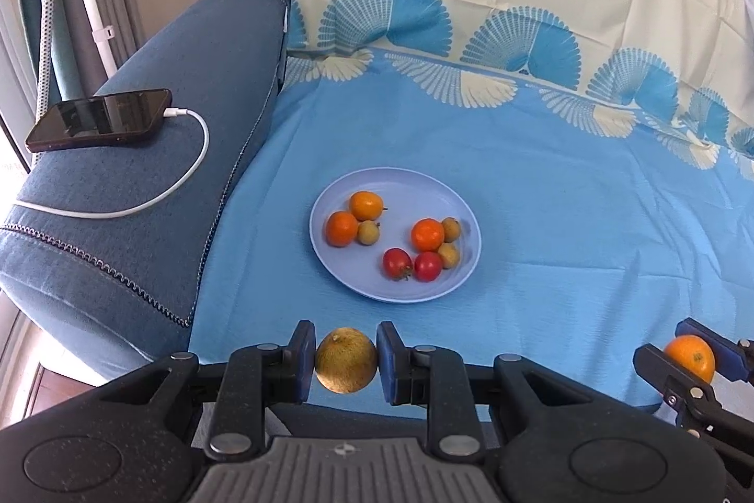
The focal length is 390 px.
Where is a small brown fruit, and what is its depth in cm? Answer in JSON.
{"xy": [345, 357], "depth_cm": 12.5}
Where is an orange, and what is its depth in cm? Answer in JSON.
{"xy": [342, 227], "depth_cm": 40.6}
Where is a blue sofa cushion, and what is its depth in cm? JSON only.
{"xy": [113, 289], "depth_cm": 24.1}
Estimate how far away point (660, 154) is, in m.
0.582
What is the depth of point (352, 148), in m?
0.525
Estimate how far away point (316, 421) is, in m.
0.316
